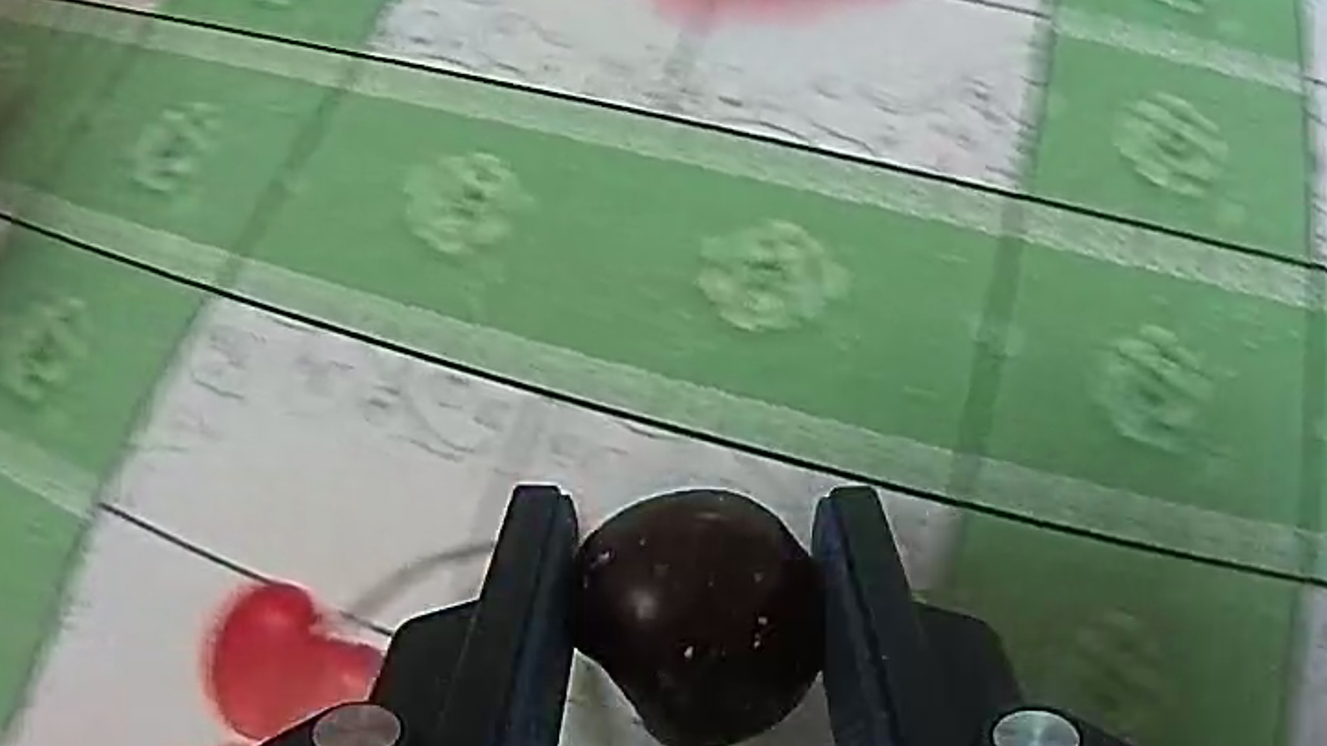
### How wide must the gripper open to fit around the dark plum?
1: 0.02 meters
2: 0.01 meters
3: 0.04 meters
1

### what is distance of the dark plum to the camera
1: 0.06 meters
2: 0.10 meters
2

